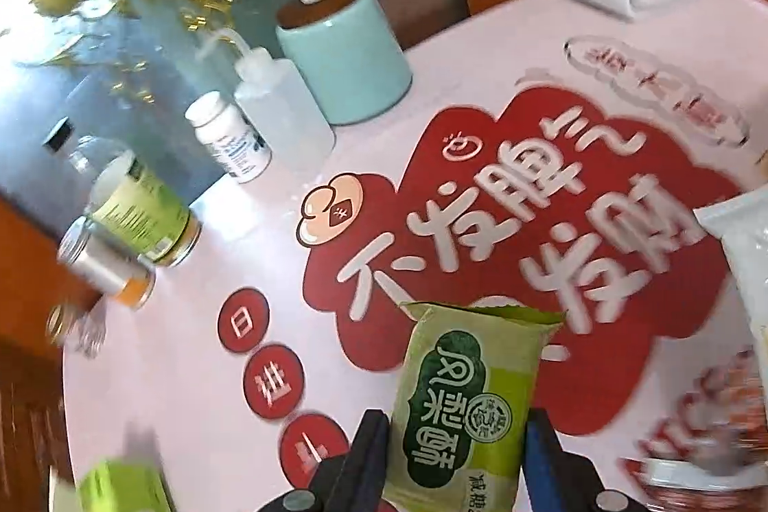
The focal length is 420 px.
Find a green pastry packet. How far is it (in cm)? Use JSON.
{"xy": [471, 363], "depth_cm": 11.5}
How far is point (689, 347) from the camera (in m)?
0.236
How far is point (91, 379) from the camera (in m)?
0.338
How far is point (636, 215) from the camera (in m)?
0.280
